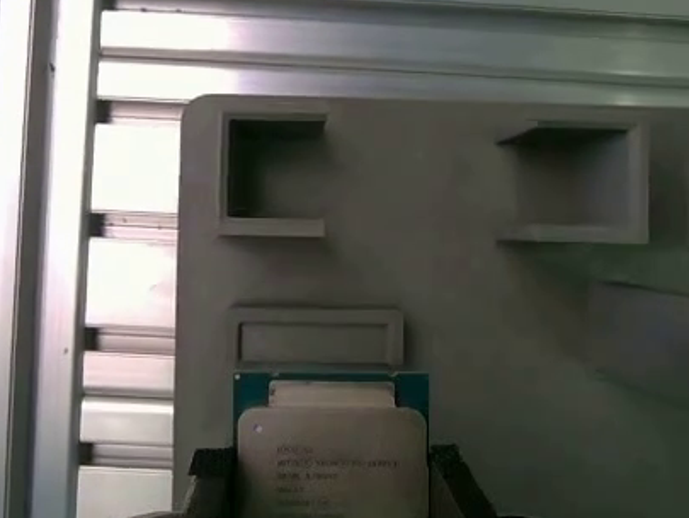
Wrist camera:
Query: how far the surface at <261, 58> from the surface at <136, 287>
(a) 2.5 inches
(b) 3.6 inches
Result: b
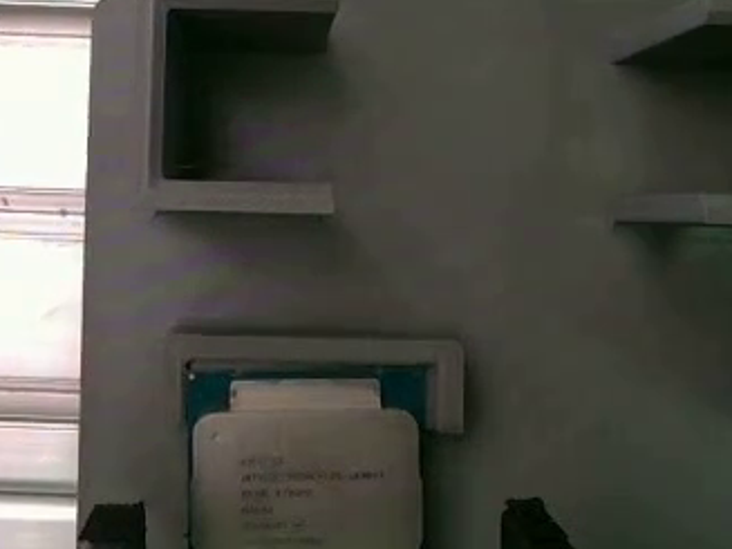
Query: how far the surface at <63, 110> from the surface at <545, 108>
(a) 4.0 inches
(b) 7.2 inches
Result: a
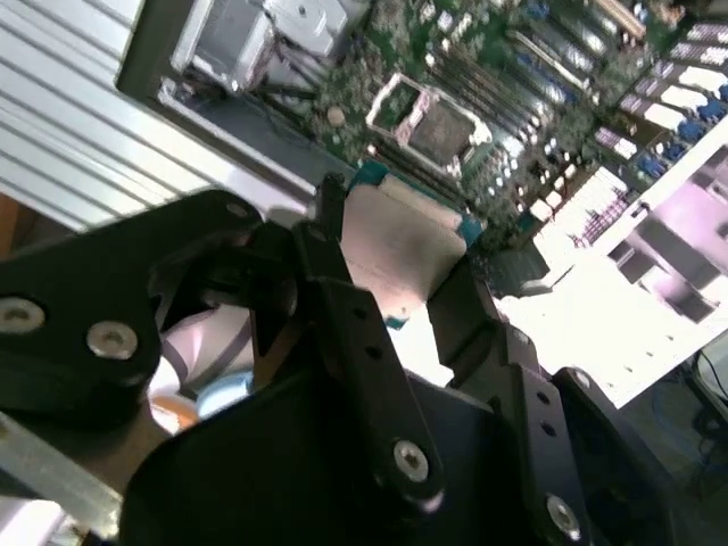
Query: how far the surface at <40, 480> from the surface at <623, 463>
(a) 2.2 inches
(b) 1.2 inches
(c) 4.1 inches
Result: c
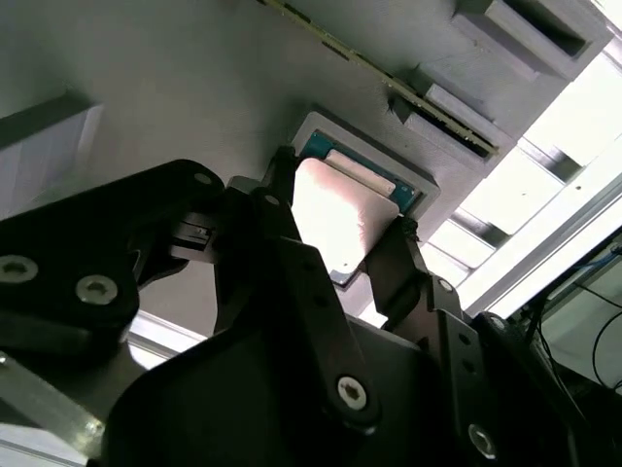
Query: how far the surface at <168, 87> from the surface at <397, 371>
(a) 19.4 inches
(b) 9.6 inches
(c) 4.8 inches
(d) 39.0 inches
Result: c
